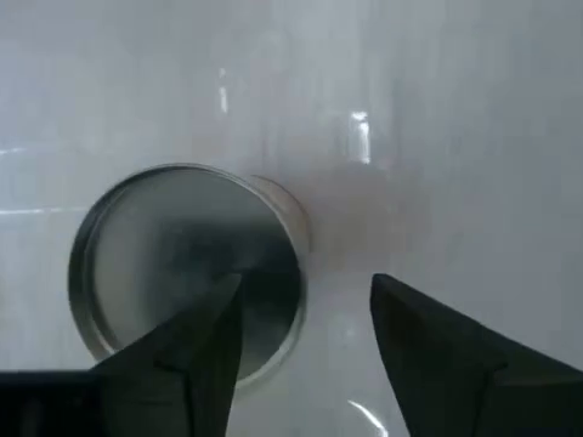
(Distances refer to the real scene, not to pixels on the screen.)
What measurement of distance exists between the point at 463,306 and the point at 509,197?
0.190 ft

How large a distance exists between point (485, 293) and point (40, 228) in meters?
0.236

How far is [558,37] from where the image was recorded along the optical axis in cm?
18.8

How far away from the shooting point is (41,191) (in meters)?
0.207

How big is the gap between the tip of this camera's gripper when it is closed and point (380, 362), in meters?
0.116

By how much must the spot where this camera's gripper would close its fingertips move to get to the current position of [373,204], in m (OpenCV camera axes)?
(0.036, -0.027, 0.088)

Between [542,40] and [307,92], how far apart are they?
111 millimetres

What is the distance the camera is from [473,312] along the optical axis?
19.9cm

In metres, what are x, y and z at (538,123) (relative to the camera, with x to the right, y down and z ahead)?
(0.117, -0.045, 0.191)

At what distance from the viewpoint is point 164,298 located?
4.19 inches

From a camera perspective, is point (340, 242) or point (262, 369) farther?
point (340, 242)

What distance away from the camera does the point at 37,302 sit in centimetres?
21.2

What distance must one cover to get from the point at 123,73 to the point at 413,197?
6.34 inches

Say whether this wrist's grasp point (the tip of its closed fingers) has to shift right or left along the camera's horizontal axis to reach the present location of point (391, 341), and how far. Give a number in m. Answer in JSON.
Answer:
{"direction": "right", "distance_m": 0.018}

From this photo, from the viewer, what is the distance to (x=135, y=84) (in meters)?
0.200

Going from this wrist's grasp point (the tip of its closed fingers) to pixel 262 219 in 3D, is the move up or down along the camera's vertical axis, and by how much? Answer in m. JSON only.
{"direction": "up", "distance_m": 0.020}

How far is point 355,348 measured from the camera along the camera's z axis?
20.4 cm

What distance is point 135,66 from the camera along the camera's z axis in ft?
0.654

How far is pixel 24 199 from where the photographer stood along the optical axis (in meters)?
0.208

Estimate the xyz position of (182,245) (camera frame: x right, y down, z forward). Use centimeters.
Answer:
(-2.9, 0.7, 10.5)

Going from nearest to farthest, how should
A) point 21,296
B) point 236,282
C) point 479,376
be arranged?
point 479,376 < point 236,282 < point 21,296

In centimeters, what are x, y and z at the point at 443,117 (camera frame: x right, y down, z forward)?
(7.3, -4.9, 19.3)

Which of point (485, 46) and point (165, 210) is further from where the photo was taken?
point (485, 46)

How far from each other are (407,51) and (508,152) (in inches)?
2.69

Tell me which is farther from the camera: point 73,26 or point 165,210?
point 73,26

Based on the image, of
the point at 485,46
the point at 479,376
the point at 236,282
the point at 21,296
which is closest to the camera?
the point at 479,376

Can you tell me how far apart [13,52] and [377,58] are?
7.50 inches
